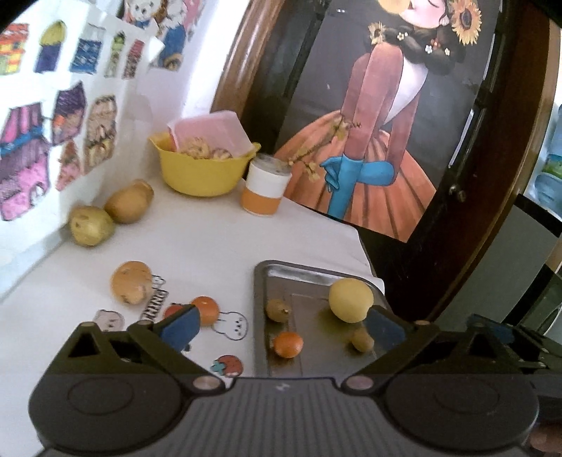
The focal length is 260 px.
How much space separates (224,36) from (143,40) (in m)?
0.268

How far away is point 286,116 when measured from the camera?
2.410 feet

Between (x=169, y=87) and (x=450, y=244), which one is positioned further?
(x=450, y=244)

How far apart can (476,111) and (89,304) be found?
3.777 feet

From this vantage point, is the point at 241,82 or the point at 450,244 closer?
the point at 241,82

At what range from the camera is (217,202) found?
0.497 metres

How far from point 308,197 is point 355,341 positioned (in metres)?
0.643

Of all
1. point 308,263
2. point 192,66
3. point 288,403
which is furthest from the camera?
point 192,66

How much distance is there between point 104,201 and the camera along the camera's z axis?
34.0 cm

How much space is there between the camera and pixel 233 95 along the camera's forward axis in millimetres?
512

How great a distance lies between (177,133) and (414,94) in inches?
28.62

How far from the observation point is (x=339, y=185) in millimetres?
840

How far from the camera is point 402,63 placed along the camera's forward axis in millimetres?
614

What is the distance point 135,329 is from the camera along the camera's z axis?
8.6 centimetres

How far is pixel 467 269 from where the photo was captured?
0.724 m

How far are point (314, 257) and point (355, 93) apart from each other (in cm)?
56.7

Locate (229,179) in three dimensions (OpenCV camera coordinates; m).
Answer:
(-0.099, -0.118, 0.469)

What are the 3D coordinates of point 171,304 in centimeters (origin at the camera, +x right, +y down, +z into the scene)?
(-12.0, 6.7, 26.0)

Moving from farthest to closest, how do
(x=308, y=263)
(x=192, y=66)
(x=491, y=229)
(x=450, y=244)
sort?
(x=450, y=244) → (x=491, y=229) → (x=192, y=66) → (x=308, y=263)

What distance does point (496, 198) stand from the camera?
0.645 m

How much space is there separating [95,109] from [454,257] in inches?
41.74

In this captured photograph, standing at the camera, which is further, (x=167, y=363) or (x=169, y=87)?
(x=169, y=87)

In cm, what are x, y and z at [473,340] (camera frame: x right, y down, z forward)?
(6.7, 3.4, 6.8)
